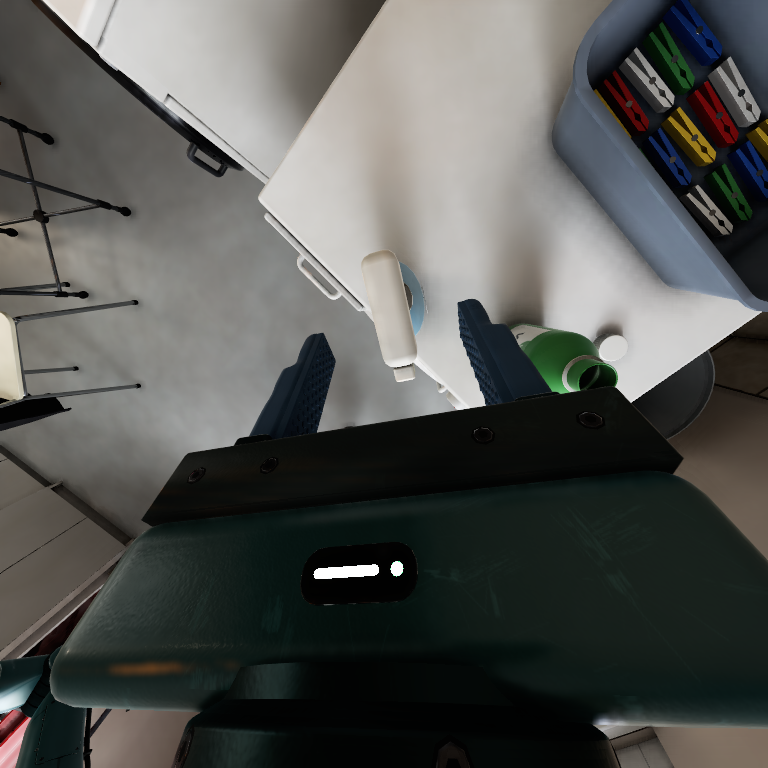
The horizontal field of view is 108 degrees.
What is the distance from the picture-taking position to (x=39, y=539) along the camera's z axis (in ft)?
5.011

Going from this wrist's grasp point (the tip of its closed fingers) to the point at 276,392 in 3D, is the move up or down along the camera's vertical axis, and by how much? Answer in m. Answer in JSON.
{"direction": "down", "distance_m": 0.031}

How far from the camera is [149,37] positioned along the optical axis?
1.363 ft

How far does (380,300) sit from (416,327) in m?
0.130

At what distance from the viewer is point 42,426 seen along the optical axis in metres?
1.667

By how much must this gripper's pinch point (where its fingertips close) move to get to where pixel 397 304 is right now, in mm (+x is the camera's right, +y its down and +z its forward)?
(4, -23, 24)

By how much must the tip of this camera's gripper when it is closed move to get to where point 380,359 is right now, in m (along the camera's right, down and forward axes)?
(-0.021, -0.088, 1.155)

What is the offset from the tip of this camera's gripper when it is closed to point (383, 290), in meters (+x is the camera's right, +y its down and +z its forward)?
(-0.005, -0.031, 0.022)

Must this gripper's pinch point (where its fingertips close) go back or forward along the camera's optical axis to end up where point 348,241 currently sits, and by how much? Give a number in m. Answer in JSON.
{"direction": "forward", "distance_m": 0.243}

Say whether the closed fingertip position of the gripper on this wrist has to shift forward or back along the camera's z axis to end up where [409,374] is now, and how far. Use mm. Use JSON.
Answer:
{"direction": "forward", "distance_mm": 42}

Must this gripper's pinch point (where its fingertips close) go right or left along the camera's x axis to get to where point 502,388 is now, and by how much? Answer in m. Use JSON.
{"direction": "right", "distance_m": 0.032}

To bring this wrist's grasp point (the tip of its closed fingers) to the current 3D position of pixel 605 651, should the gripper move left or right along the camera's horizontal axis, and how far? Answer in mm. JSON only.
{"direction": "right", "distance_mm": 21}

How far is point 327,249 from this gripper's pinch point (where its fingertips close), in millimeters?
312

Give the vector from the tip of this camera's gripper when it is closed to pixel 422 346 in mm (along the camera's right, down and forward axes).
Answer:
(54, -30, 272)

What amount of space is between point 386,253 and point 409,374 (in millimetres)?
78

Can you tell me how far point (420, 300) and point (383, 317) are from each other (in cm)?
12.9

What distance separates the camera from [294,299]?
1276mm

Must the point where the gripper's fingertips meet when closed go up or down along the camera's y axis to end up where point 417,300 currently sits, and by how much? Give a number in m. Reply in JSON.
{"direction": "up", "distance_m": 0.057}

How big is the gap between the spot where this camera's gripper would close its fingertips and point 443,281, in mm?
282

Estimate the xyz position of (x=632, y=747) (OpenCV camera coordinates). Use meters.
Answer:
(0.502, 0.734, 0.560)
